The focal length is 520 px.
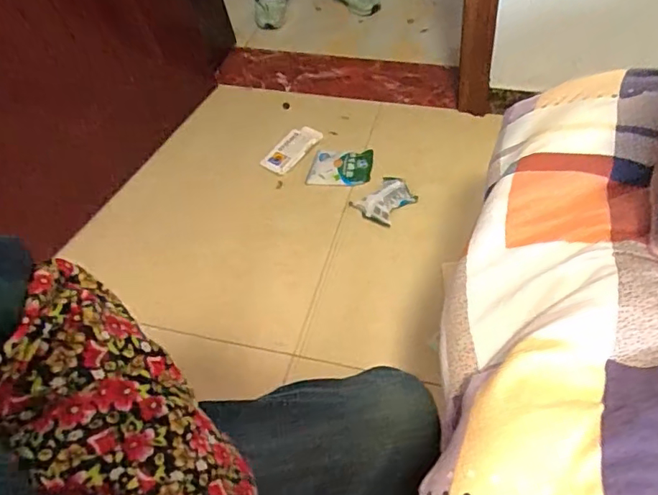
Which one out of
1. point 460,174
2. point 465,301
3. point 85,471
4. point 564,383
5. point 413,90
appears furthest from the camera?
point 413,90

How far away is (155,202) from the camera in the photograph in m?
1.376

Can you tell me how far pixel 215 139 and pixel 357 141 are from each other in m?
0.453

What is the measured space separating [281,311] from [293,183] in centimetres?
33.5

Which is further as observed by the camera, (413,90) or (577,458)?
(413,90)

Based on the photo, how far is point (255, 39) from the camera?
1842 mm

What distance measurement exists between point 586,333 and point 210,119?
1.382m

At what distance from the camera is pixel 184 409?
1.063 ft

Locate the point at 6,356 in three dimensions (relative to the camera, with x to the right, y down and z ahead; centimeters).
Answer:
(-15.3, 5.0, 27.2)

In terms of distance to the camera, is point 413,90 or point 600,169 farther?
point 413,90

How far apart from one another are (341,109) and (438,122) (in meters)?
0.270

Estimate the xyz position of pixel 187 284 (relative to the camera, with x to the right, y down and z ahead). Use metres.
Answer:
(-0.300, 0.074, 1.172)

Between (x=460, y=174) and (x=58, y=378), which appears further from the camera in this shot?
(x=460, y=174)

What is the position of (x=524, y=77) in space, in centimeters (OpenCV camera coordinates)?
(51.3, -44.7, 127.0)

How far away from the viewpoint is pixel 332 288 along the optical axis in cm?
117.2

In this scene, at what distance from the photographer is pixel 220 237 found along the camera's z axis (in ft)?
4.118

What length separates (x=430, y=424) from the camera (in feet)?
1.636

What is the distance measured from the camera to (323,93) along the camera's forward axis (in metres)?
1.498

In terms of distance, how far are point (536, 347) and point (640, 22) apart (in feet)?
3.594

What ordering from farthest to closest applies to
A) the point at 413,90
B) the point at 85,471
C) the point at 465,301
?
the point at 413,90, the point at 465,301, the point at 85,471

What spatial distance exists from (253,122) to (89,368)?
1.305 meters

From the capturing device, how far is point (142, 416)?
30.8cm

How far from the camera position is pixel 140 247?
1.266 metres
